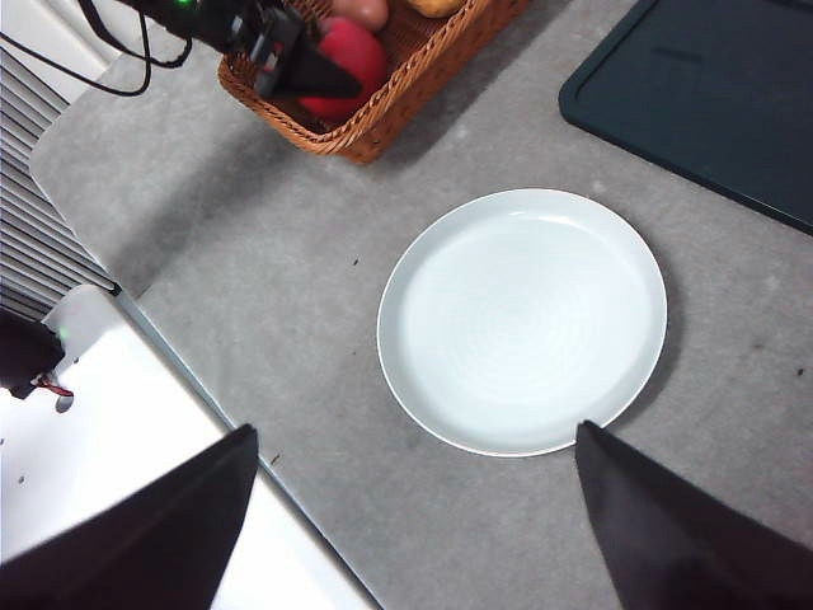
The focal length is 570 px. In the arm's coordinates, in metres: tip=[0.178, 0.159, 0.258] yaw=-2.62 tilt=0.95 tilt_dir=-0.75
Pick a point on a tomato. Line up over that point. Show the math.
Tomato: pixel (344, 57)
Where the gripper would land: (576, 558)
Error right in the image: about -0.119 m
Error up in the image: about 0.353 m
Image right, in the arm's axes = (cos(yaw), sin(yaw)) = (cos(-2.62), sin(-2.62)) = (-0.867, -0.498)
Image up, in the arm's axes = (-sin(yaw), cos(yaw)) = (0.498, -0.867)
Move = error right * image right + error up * image up = -0.119 * (-0.867, -0.498) + 0.353 * (0.498, -0.867) = (0.279, -0.247) m
New position = tip + move = (0.178, 0.159) + (0.279, -0.247) = (0.457, -0.088) m
Distance to move = sqrt(0.279^2 + (-0.247)^2) = 0.373 m
Lined up before the move (within 0.02 m)? 0.373 >= 0.02, so no
